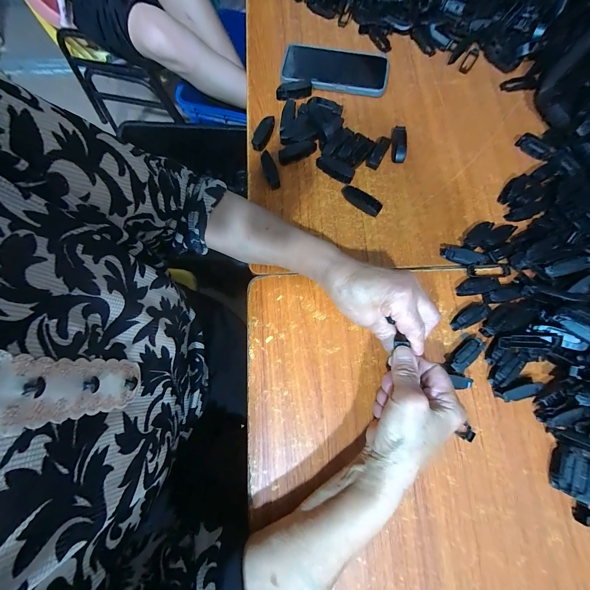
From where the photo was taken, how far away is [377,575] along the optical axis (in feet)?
0.865

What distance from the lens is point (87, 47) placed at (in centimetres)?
78.0

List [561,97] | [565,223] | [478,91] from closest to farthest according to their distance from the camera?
1. [565,223]
2. [561,97]
3. [478,91]

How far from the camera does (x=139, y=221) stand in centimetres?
27.6

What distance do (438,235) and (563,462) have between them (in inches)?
11.23

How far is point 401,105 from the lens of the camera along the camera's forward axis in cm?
40.9

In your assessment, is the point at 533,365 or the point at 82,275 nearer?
the point at 82,275

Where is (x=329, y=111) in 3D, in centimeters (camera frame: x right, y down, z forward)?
(5.1, -26.8, 38.7)

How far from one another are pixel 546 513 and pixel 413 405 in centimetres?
23.0

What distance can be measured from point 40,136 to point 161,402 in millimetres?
230

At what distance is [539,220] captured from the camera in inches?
14.10

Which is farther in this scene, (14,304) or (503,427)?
(503,427)

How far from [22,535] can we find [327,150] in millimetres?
456

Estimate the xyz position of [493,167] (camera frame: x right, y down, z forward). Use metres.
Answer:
(0.294, -0.188, 0.390)

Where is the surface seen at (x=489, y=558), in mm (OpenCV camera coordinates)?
(199, 270, 267)

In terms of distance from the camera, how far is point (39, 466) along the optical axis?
5.97 inches

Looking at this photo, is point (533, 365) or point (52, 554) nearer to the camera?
point (52, 554)

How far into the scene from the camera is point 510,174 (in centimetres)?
38.5

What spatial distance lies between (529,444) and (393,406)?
0.676ft

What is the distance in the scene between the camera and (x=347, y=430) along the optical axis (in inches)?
11.62

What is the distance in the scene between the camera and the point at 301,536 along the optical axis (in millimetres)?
224

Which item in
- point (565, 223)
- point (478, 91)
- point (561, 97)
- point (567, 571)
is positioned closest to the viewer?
point (567, 571)

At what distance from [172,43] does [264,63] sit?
9.54 inches
